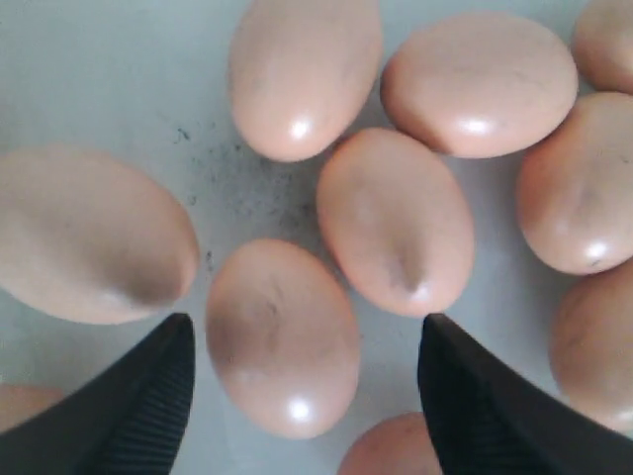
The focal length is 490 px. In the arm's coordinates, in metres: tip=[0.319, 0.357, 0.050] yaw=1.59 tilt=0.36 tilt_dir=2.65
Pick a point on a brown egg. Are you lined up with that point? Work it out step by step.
Brown egg: pixel (480, 84)
Spot straight below the gripper: (312, 346)
Error right in the picture: about 0.044 m
Error up in the picture: about 0.067 m
Picture right, in the arm's axes = (cos(yaw), sin(yaw)) = (cos(1.59), sin(1.59)) = (-0.019, 1.000)
Picture up, in the arm's axes = (-sin(yaw), cos(yaw)) = (-1.000, -0.019)
Move = error right * picture right + error up * picture up = 0.044 * (-0.019, 1.000) + 0.067 * (-1.000, -0.019) = (-0.068, 0.043) m
New position = tip + move = (0.319, 0.357) + (-0.068, 0.043) = (0.251, 0.400) m
Distance to move = sqrt((-0.068)^2 + 0.043^2) = 0.080 m
Lined up (within 0.02 m)? 0.080 >= 0.02, so no
